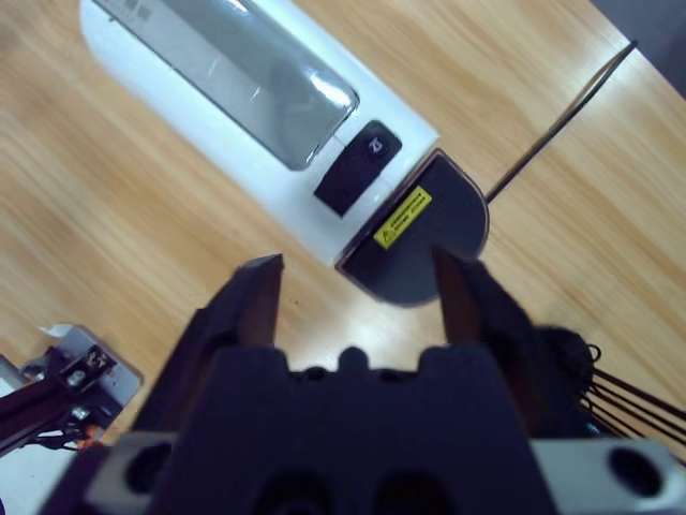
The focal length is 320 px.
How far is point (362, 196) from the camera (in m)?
0.159
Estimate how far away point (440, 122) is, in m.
0.368
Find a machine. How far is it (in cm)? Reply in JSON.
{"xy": [215, 97], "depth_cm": 15.8}
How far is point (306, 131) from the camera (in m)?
0.156
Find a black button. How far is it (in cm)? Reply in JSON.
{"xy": [359, 165], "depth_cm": 15.6}
